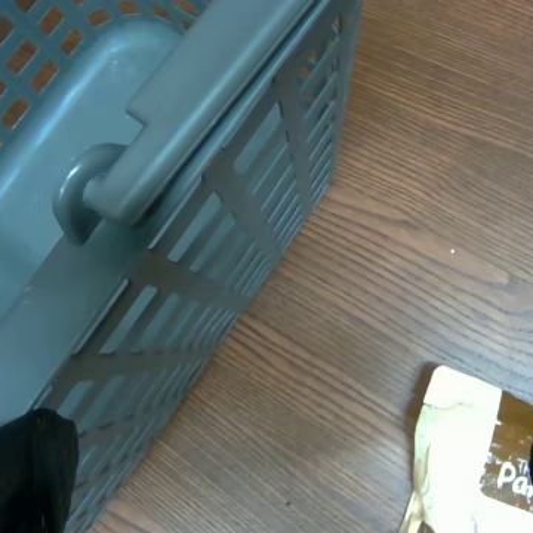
Determine if the grey basket near (74, 305) is positioned left of the end effector. Format: JSON

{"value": true}

How far is the grey basket near (74, 305) in front of your fingers, counting only the gripper's forward direction? Answer in centimetres. Format: JSON

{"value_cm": 2.9}

